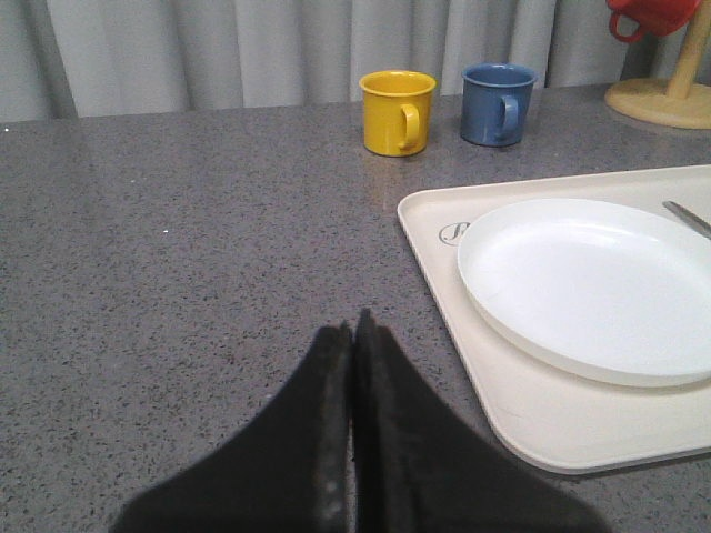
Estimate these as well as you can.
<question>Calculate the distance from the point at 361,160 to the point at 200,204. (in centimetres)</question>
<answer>About 17.2 centimeters.</answer>
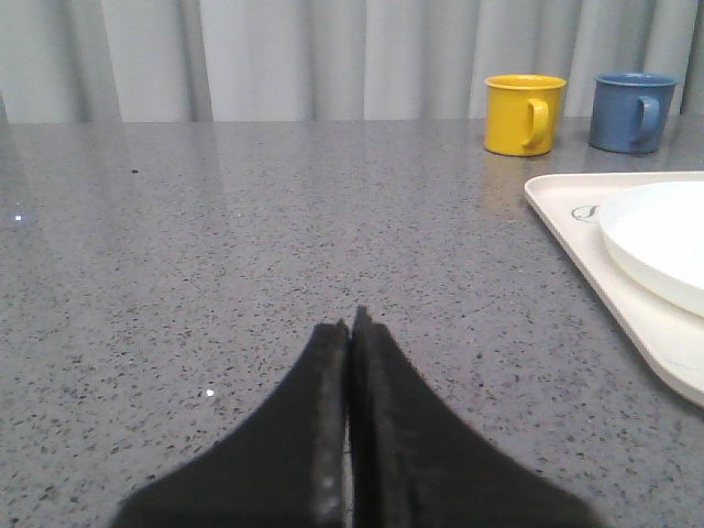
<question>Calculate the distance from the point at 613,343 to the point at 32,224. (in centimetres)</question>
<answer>About 39.7 centimeters.</answer>
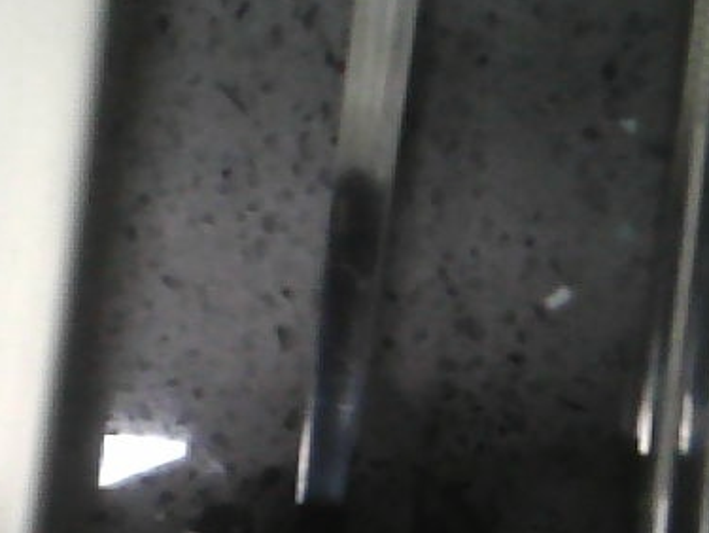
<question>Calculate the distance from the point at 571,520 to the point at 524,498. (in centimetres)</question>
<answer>About 0.7 centimeters.</answer>
